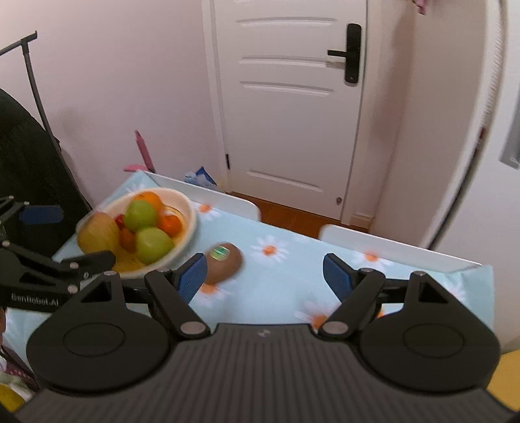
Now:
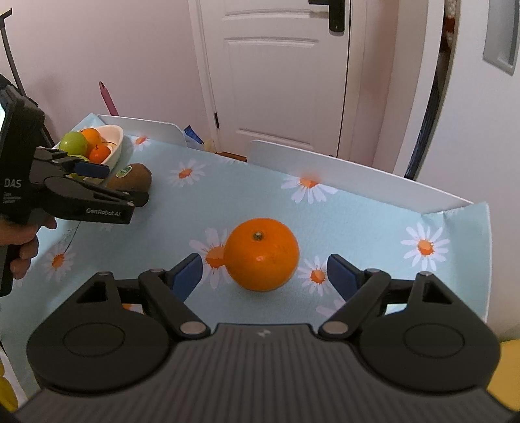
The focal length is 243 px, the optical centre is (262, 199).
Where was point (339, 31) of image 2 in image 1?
[353, 82]
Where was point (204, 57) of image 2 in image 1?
[219, 99]
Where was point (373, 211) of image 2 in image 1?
hidden
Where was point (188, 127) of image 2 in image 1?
[202, 168]
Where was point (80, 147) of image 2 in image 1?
[151, 217]
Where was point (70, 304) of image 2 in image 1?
on the gripper
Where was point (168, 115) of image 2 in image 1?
[184, 157]
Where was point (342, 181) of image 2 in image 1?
[395, 256]
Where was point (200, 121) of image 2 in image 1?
[212, 162]
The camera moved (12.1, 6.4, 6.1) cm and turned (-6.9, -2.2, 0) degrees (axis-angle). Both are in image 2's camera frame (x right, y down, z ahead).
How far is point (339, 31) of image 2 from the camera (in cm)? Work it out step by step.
In image 1: (353, 82)
Lens distortion: too large to triangulate
Depth ≈ 78.2 cm
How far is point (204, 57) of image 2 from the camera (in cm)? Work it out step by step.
In image 1: (219, 99)
Lens distortion: too large to triangulate
Depth ≈ 115.5 cm
